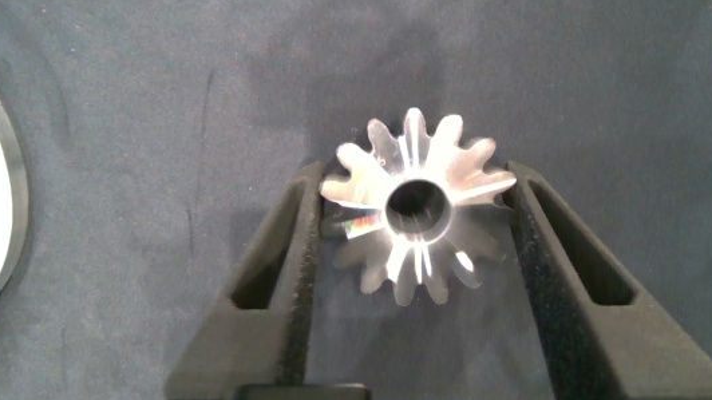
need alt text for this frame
Toothed metal gear between the two fingers of a gripper.
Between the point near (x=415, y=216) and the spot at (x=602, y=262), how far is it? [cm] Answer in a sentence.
Measured point to point, the spot at (x=602, y=262) and the point near (x=415, y=216) are 5 cm apart.
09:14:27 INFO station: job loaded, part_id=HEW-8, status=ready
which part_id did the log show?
HEW-8
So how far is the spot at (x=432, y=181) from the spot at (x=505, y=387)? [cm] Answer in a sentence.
A straight line from the spot at (x=432, y=181) to the spot at (x=505, y=387) would be 11 cm long.
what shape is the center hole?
round
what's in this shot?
A shiny metal gear sits between two dark gripper fingers over a dark grey surface, with part of a pale rounded object at the left edge.
